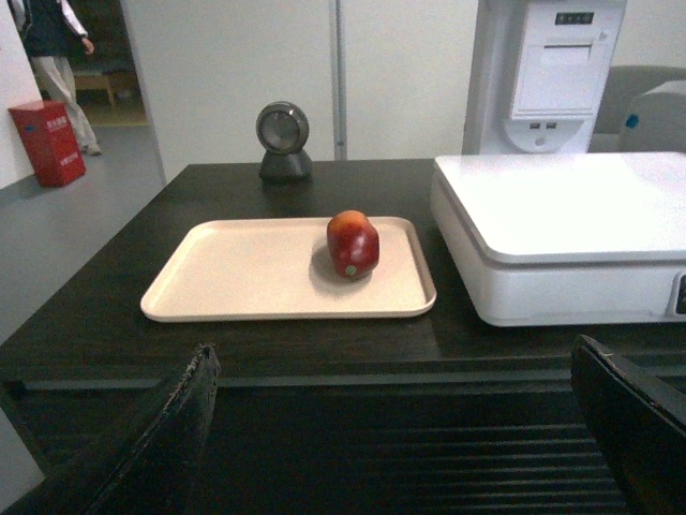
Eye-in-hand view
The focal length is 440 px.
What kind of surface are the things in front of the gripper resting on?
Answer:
They are on a dark, nearly black countertop.
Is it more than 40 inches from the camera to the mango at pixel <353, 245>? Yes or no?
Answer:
no
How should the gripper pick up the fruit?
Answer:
Gently, without squeezing hard
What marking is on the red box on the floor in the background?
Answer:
White writing
